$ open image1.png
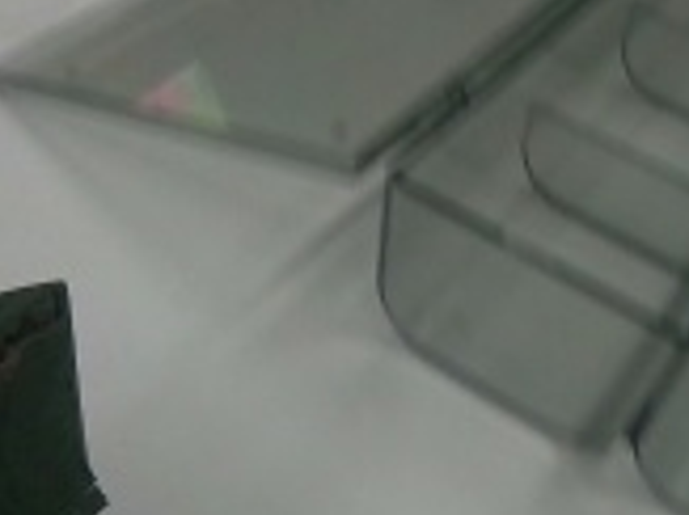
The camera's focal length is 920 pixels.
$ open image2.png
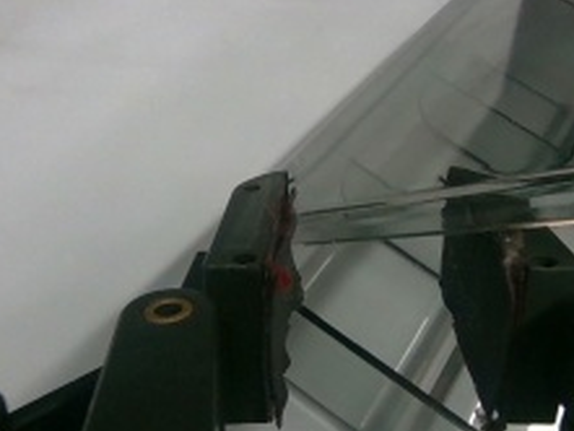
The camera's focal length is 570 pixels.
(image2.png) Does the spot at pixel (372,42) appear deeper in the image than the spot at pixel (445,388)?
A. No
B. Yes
B
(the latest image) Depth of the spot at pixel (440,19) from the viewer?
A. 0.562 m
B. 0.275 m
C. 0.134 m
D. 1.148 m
B
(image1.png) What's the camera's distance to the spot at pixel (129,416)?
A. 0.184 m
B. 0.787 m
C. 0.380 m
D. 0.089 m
A
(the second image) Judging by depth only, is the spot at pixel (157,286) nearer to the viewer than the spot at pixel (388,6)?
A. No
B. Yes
B
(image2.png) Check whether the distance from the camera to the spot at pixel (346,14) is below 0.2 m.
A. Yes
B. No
B
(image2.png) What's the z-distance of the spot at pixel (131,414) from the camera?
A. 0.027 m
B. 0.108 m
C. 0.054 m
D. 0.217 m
C
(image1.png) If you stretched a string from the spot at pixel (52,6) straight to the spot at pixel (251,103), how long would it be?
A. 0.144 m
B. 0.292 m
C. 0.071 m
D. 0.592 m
C
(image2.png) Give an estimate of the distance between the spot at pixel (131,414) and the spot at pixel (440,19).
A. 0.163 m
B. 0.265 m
B
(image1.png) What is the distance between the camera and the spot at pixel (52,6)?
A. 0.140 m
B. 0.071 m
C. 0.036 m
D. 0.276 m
D
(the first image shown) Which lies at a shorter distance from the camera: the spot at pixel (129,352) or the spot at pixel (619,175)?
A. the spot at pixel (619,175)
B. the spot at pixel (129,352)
B
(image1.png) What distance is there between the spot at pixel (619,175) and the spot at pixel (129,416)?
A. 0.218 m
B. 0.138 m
B
